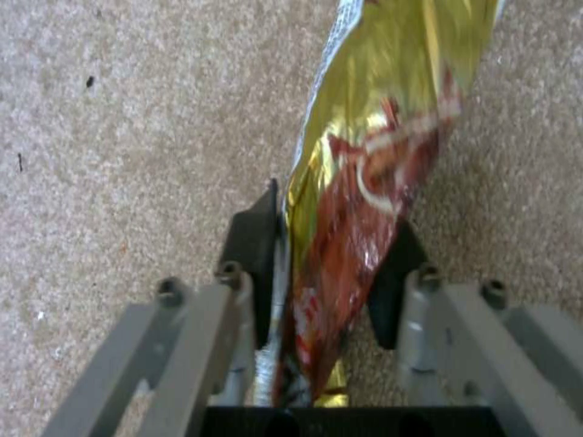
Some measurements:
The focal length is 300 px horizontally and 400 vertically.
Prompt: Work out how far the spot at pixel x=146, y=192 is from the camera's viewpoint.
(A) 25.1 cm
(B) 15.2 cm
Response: B

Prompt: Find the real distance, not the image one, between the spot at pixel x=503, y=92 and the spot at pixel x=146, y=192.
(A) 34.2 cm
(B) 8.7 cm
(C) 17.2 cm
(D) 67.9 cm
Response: C

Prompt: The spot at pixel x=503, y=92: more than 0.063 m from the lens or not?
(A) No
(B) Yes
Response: B

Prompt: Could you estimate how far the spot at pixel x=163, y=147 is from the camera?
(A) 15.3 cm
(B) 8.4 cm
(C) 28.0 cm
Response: A

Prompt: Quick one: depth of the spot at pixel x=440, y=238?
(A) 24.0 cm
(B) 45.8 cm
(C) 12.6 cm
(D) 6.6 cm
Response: C

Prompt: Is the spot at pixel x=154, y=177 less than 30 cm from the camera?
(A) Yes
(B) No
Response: A

